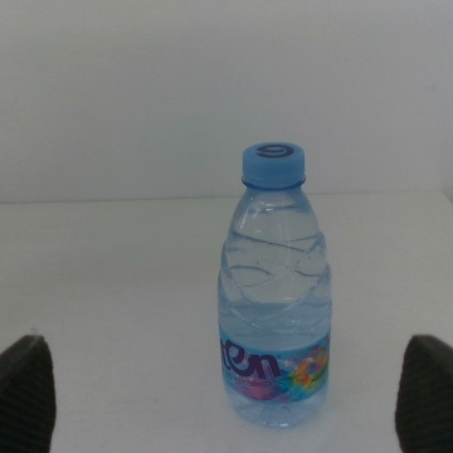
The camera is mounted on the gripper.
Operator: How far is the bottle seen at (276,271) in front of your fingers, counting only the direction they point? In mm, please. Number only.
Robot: 170
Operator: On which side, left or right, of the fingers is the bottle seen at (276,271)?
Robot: right
